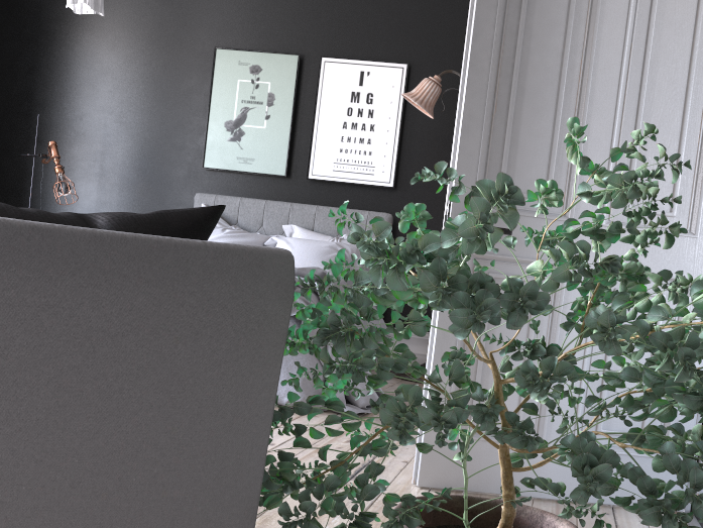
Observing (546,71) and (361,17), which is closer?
(546,71)

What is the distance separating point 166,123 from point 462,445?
22.9ft

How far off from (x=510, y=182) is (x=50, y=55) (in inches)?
325

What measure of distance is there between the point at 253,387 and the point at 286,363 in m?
3.67

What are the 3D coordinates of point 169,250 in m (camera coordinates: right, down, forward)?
(-0.23, -0.02, 1.18)

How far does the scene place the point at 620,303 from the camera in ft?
4.57

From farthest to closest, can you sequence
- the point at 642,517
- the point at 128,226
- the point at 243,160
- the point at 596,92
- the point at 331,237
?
1. the point at 243,160
2. the point at 331,237
3. the point at 596,92
4. the point at 128,226
5. the point at 642,517

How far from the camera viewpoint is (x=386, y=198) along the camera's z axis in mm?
7805

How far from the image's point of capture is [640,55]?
3352 mm

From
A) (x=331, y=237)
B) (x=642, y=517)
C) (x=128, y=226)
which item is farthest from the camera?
(x=331, y=237)

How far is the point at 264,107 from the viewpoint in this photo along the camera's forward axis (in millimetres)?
8037

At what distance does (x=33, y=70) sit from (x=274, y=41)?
232cm

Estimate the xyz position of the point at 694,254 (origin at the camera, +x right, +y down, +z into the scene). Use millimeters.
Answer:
(1306, -36, 3335)

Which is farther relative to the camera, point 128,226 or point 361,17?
point 361,17

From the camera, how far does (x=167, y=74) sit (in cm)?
831

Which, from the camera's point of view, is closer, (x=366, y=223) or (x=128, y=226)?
(x=128, y=226)

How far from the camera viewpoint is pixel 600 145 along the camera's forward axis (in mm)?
3327

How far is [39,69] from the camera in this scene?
28.2ft

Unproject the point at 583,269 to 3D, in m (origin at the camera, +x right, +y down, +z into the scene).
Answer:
(0.31, 0.01, 1.18)

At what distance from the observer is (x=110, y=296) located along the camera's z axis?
1.12 meters

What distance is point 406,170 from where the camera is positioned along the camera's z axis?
25.5ft

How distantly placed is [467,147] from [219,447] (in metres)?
2.27

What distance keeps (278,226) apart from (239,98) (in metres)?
1.22
